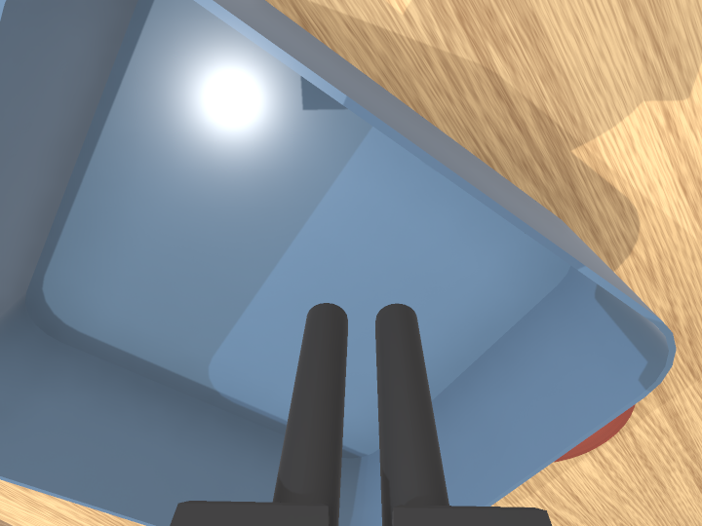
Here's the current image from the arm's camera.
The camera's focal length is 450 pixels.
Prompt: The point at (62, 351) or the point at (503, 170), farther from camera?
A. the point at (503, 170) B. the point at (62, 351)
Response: B

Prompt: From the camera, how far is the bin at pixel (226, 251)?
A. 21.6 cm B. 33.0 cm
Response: A

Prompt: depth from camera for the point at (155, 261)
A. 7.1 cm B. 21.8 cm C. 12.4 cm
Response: B

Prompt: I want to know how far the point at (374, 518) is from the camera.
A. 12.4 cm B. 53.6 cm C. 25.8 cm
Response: C

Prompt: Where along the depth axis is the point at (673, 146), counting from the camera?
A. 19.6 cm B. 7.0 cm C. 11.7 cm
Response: A

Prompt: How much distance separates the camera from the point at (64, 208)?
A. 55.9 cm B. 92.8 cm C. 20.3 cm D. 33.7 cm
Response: C

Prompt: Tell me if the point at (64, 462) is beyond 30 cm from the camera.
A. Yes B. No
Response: B

